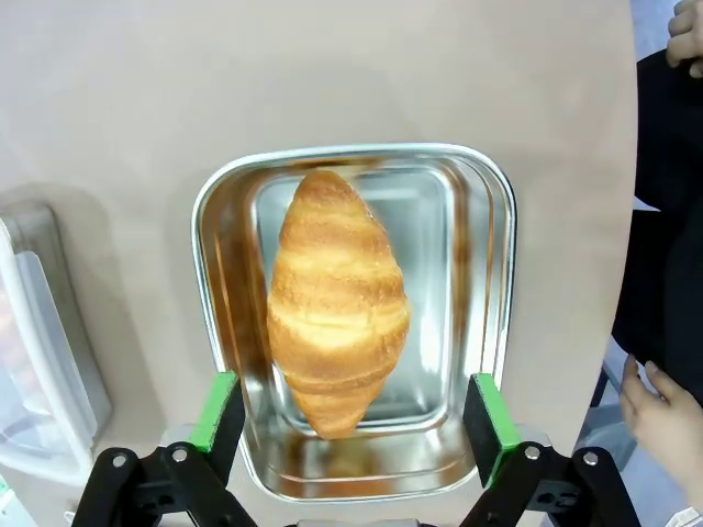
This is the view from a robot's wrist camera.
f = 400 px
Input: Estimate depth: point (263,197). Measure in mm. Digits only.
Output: 196
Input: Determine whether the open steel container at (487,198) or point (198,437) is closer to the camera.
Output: point (198,437)
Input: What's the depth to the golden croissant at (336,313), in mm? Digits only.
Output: 165
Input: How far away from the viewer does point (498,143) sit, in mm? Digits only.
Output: 191
